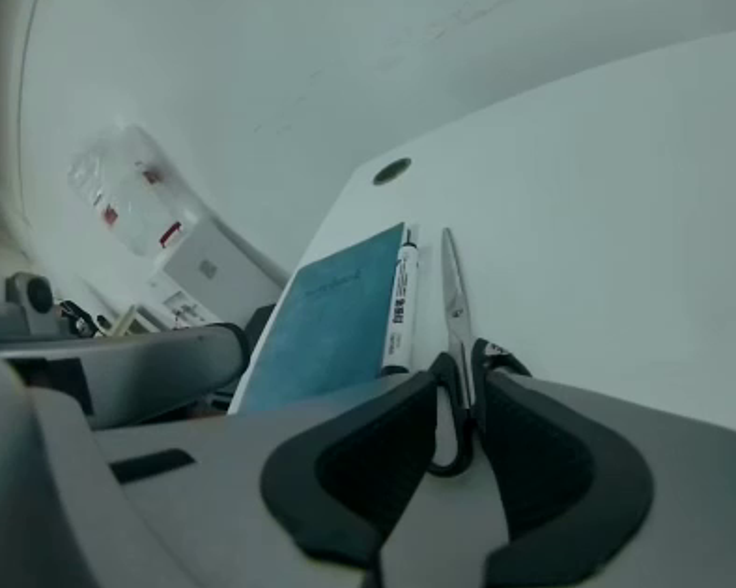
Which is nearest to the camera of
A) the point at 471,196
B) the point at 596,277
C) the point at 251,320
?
the point at 596,277

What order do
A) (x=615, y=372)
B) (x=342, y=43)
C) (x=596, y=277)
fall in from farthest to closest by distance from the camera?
(x=342, y=43), (x=596, y=277), (x=615, y=372)

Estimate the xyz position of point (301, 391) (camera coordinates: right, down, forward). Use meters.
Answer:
(-0.047, 0.068, 0.207)

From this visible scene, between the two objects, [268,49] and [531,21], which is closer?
[531,21]

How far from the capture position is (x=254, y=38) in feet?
1.788

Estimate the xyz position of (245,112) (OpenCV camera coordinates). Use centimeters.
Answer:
(-38.1, -48.7, 71.9)

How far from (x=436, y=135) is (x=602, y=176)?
318 millimetres

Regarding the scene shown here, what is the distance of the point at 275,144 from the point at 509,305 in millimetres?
835

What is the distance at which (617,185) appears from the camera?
0.139 meters

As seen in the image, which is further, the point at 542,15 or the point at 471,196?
the point at 542,15

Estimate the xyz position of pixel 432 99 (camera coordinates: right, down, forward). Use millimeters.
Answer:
(127, -445, 542)

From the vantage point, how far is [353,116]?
636mm

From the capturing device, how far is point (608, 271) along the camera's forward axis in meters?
0.120

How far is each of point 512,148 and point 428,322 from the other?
0.217 meters

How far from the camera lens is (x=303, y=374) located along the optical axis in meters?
0.217

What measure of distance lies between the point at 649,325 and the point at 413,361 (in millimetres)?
134

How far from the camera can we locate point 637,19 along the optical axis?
22.4 cm

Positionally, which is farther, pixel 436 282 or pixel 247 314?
pixel 247 314

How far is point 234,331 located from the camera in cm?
12.9

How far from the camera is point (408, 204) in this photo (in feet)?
1.012

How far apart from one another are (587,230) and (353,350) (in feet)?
0.575

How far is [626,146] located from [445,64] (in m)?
0.503

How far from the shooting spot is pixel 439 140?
0.383 meters
